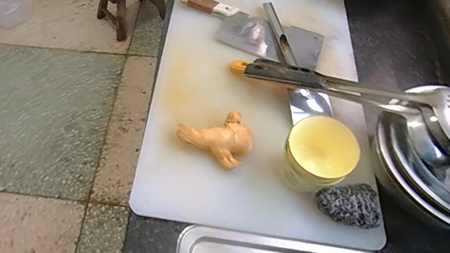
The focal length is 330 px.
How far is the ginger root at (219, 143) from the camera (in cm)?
50.8
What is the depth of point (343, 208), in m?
0.44
